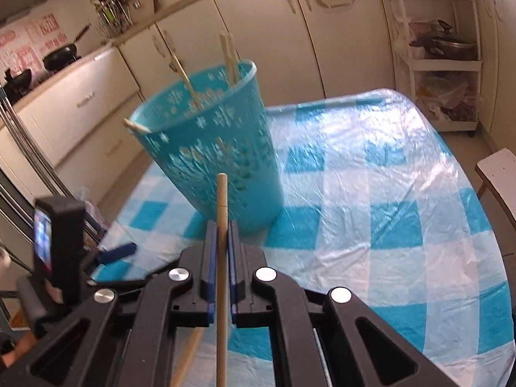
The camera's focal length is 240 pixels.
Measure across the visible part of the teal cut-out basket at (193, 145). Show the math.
True size ≈ 10.4 cm
Edges: (159, 166), (271, 141)
Size in pixels = √((271 - 159)² + (166 - 141)²) = 115 px
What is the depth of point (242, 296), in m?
0.07
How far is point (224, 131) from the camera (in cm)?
17.5
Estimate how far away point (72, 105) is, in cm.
102.2
